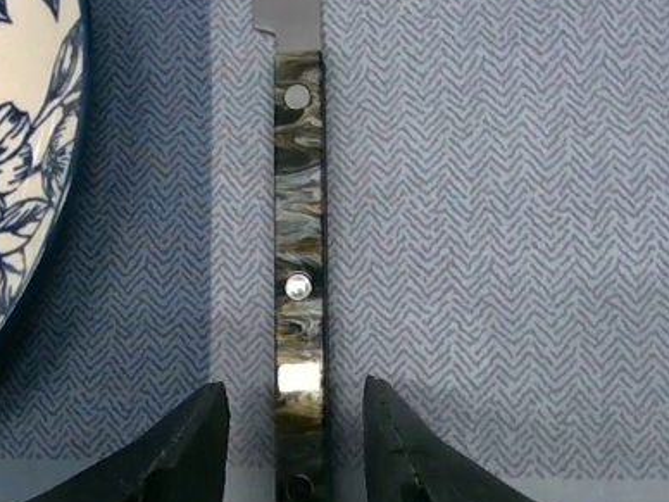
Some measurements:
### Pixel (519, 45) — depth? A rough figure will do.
About 0.17 m from the camera.

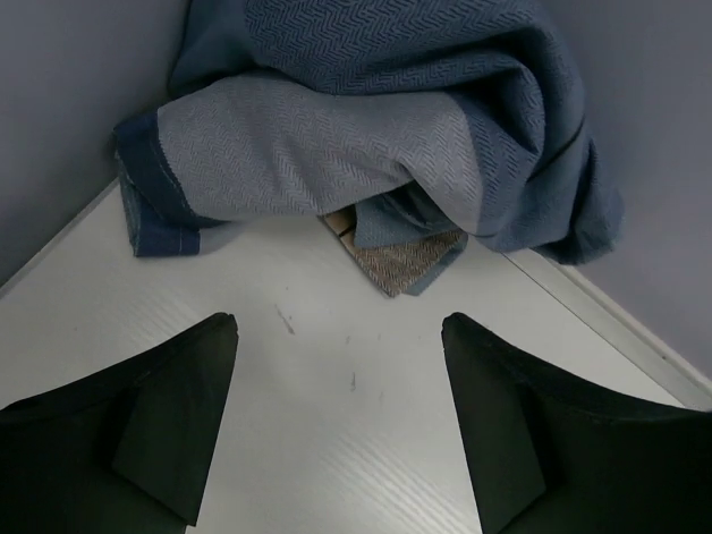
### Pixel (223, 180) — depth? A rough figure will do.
About 0.22 m from the camera.

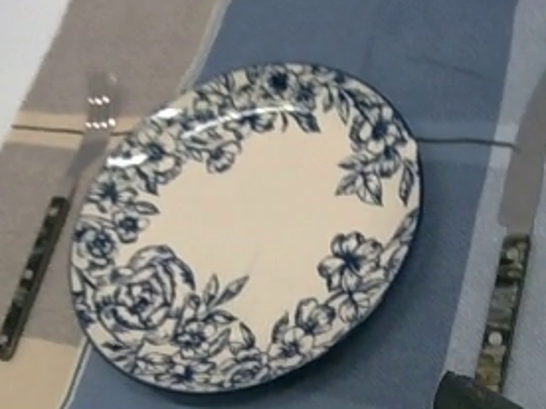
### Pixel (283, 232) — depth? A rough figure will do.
About 0.44 m from the camera.

